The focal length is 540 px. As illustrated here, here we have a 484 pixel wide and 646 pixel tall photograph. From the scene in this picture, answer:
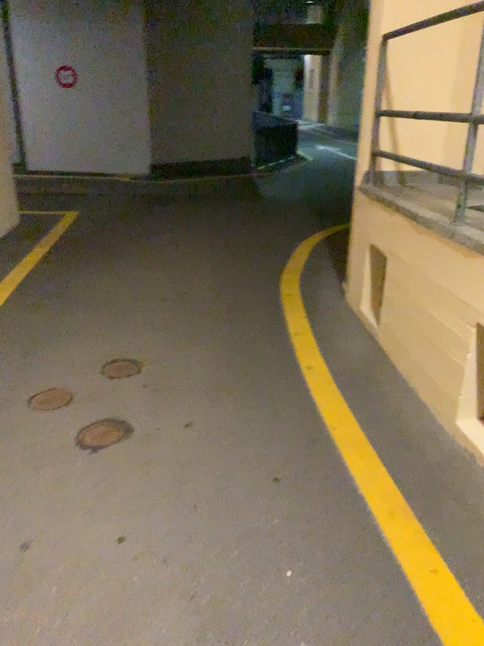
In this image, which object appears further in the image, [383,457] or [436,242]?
[436,242]

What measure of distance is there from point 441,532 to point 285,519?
22.2 inches

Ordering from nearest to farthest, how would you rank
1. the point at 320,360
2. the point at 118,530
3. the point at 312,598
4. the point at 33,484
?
1. the point at 312,598
2. the point at 118,530
3. the point at 33,484
4. the point at 320,360

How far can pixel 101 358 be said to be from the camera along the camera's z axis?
324cm

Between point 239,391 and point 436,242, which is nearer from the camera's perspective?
point 436,242

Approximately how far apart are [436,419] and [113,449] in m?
1.53

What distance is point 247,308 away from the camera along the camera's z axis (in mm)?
4035

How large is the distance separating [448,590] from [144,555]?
3.30 feet

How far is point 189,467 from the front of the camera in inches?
90.1

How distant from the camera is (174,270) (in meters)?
4.86

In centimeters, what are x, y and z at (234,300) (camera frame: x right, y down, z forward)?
(-5, -12, 418)

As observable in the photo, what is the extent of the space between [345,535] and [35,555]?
1.08 m

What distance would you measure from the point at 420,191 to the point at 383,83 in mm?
830

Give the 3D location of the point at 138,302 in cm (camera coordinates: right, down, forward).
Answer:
(-79, -10, 412)

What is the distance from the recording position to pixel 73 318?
151 inches

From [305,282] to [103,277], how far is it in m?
1.75

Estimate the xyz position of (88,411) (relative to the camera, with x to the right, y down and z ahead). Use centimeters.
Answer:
(-77, 48, 269)

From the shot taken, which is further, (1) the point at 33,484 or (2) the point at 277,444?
(2) the point at 277,444

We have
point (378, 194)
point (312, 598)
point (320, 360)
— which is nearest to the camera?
point (312, 598)

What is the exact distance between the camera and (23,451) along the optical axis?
2373mm

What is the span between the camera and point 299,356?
3299mm

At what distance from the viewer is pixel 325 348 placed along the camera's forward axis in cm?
340

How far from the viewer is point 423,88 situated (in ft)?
12.0
